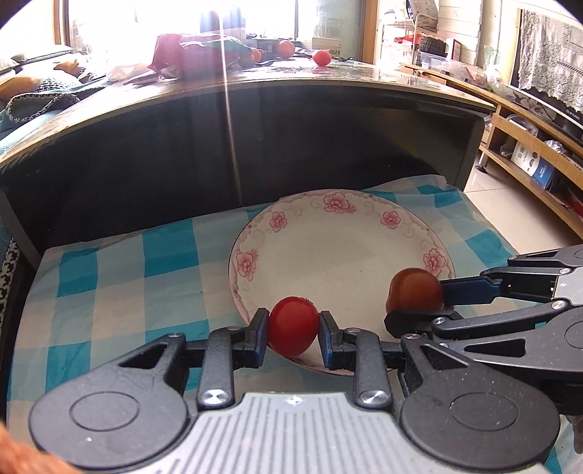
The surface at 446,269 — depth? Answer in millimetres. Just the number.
193
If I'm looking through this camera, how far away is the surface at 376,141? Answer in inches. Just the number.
10.6
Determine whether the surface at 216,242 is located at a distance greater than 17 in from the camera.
no
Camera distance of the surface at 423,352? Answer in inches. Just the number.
3.4
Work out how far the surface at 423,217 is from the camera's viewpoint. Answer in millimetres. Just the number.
277
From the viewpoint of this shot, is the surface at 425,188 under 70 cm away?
yes
